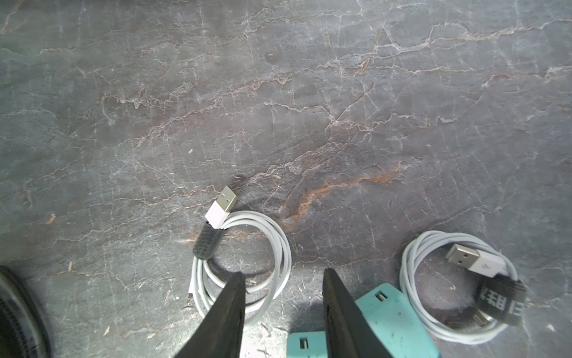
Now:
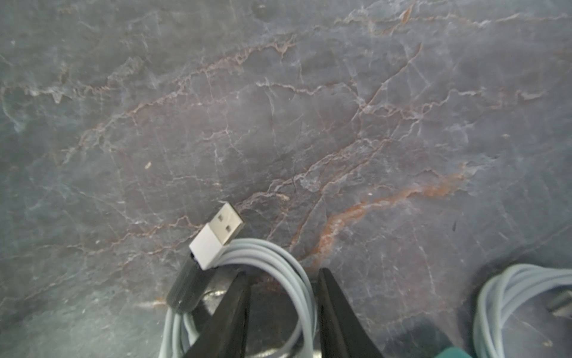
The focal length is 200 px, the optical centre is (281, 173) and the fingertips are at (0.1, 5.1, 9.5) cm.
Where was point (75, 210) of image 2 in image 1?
[141, 176]
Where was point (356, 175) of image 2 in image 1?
[326, 165]
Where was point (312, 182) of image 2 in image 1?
[296, 168]
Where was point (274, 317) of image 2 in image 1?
[265, 255]
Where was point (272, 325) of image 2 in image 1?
[264, 260]
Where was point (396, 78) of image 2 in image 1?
[356, 104]
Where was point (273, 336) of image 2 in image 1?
[263, 267]
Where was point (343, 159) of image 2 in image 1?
[317, 154]
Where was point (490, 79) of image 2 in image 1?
[419, 108]
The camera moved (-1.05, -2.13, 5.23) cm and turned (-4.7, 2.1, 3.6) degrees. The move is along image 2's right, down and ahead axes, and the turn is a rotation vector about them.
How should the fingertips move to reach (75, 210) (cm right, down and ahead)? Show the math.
Same point in image 1: (141, 176)
Lens distortion: small
With the camera's turn undone = (141, 176) rotated by (4.7, -2.1, -3.6) degrees = (130, 169)
Disparity in x = 130 - 75 = 55 px
Pixels from centre = 130 - 281 = -151 px
Depth = (focal length · move right - pixels from centre · move ahead) / disparity = (200 · (-1.05) - (-151) · 5.23) / 55 = (-210 - (-789.73)) / 55 = 579.73 / 55 = 10.5 cm
Right of the camera = (x - centre x) · depth / focal length = (75 - 281) · 10.5 / 200 = -10.8 cm
Down from the camera = (y - centre y) · depth / focal length = (210 - 173) · 10.5 / 200 = 1.9 cm
From the fingertips = (right, down, depth) - fingertips = (-10.8, 1.9, 10.5) - (0.1, 5.1, 9.5) = (-10.9, -3.2, 1.0) cm
Between the fingers? no
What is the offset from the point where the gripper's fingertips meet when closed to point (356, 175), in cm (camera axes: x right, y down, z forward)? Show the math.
Same point in image 1: (326, 165)
Lens distortion: small
With the camera's turn undone = (326, 165) rotated by (4.7, -2.1, -3.6) degrees = (318, 146)
Disparity in x = 318 - 356 = -38 px
Pixels from centre = 318 - 281 = 37 px
Depth = (focal length · move right - pixels from centre · move ahead) / disparity = (200 · (-1.05) - 37 · 5.23) / (-38) = (-210 - 193.51) / (-38) = -403.51 / (-38) = 10.6 cm
Right of the camera = (x - centre x) · depth / focal length = (356 - 281) · 10.6 / 200 = 4.0 cm
Down from the camera = (y - centre y) · depth / focal length = (175 - 173) · 10.6 / 200 = 0.1 cm
From the fingertips = (right, down, depth) - fingertips = (4.0, 0.1, 10.6) - (0.1, 5.1, 9.5) = (3.9, -5.0, 1.1) cm
Between the fingers? no
